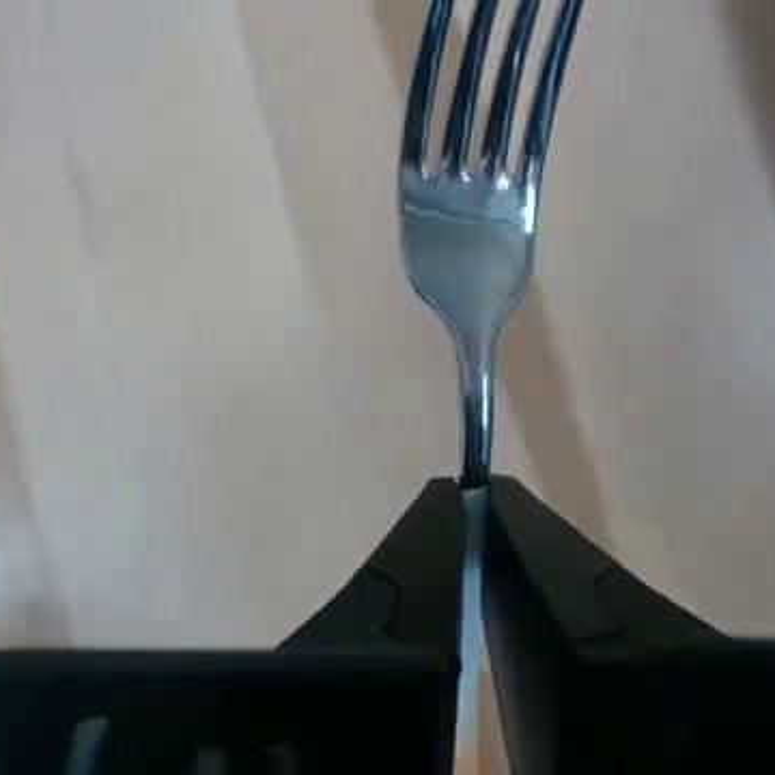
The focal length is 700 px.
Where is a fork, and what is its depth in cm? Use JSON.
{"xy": [466, 203], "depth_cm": 10.5}
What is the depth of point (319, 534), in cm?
11.6
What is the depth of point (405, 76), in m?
0.111
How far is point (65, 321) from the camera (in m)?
0.127
